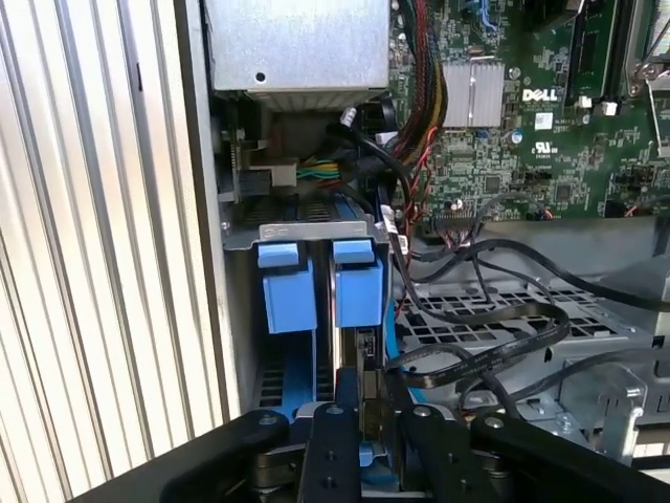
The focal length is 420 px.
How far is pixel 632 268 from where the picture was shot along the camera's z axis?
0.285 m

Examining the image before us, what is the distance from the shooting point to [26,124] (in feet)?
0.930

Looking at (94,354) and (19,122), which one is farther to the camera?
(94,354)

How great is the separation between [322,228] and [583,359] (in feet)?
0.609

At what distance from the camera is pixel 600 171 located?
0.319m

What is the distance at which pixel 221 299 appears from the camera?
162mm

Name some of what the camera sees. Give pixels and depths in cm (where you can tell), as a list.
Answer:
- disk (348, 393)
- green motherboard (523, 137): 30.5 cm

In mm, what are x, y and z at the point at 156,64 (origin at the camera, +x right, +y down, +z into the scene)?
(-123, -133, 285)

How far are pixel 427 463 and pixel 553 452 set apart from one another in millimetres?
25

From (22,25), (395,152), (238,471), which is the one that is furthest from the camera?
(22,25)

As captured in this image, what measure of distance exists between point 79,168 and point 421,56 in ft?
0.807

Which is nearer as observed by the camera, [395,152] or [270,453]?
[270,453]

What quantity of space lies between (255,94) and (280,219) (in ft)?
0.170

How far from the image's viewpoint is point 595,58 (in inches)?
10.73

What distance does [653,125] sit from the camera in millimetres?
312

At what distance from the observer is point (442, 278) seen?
0.345m

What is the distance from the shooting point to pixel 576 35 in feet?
0.933

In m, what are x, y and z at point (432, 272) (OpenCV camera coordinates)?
(0.080, 0.013, 0.338)
